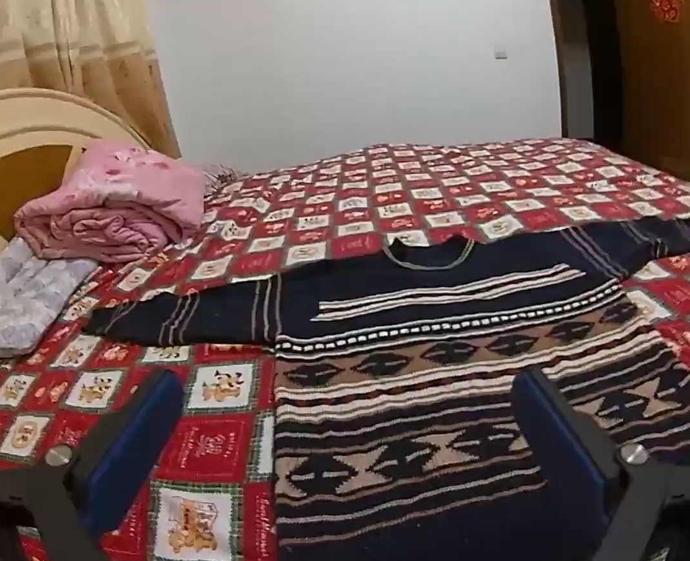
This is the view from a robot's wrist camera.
If I'm looking through this camera, how far away is point x=178, y=42? Answer in m. Digits only.
Answer:
1.878
From this vantage point, how far off is point x=206, y=278? Answer in m. Digits only.
Answer:
0.718
how far between point x=123, y=320 and point x=178, y=42
Answer in m. Digits only.
Answer:
2.047
Compute the depth difference, point x=658, y=202 minus point x=612, y=312. Answer in m. Digits only.
Answer:
0.300
Point x=145, y=22 is less than 0.88 m from camera, true? (Y/N)
Answer:
N.
How far away does point x=184, y=461 sit from the point where this was shot? Answer in m. Digits only.
Answer:
0.345
